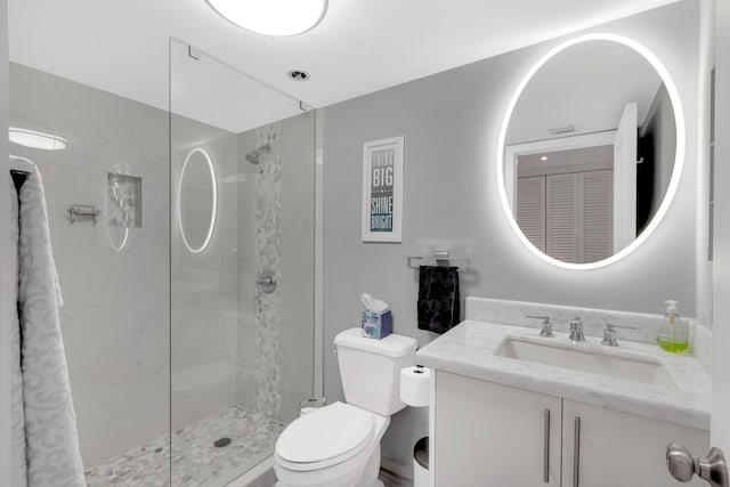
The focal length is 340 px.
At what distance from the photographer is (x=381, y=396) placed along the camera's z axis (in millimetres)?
1706

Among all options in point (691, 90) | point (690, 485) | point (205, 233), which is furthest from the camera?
point (205, 233)

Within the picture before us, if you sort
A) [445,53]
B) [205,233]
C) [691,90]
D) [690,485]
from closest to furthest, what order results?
[690,485] < [691,90] < [445,53] < [205,233]

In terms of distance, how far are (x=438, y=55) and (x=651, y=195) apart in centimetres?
110

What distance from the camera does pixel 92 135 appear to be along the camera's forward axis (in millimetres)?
1928

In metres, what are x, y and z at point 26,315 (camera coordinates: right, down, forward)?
(-0.54, 0.12, 0.54)

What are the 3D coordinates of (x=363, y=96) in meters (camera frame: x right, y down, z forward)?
(-0.01, -0.89, 2.03)

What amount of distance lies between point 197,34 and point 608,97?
179 centimetres

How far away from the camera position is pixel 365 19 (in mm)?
1383

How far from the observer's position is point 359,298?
2.04 metres

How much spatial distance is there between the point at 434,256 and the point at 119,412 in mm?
2064

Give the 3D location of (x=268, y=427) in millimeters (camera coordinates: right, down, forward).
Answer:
(-615, 1171, 2145)

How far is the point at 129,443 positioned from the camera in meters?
2.03

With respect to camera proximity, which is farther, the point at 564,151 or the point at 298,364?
the point at 298,364

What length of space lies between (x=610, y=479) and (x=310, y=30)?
186 cm

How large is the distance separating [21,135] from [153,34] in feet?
2.85

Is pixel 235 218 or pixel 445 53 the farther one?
pixel 235 218

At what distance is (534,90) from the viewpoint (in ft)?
5.08

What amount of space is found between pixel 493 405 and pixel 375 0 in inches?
59.1

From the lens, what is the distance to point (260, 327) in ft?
7.06

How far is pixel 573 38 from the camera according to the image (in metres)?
1.47

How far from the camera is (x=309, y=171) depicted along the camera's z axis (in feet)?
7.28

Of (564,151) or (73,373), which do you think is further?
(73,373)
